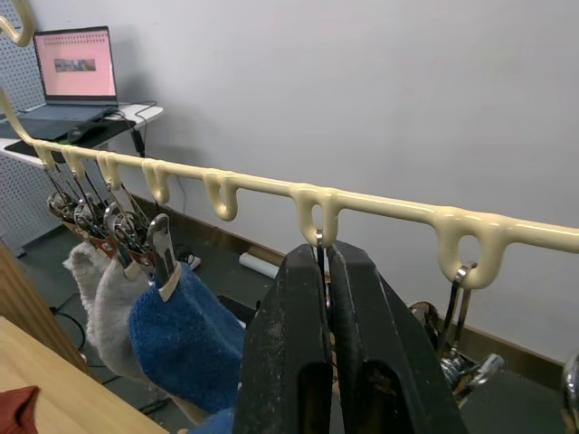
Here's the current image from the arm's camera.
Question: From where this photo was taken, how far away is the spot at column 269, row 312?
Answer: The photo places the spot at column 269, row 312 at a depth of 7.1 centimeters.

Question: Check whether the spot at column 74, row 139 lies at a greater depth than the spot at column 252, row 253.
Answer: No.

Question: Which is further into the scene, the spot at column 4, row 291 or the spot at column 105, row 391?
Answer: Between the spot at column 4, row 291 and the spot at column 105, row 391, the more distant from the lens is the spot at column 4, row 291.

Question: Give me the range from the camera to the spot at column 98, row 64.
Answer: By my estimate, the spot at column 98, row 64 is 110.0 centimeters from the camera.

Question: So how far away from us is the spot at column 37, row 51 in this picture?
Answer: Measured from the camera, the spot at column 37, row 51 is 117.6 centimeters away.

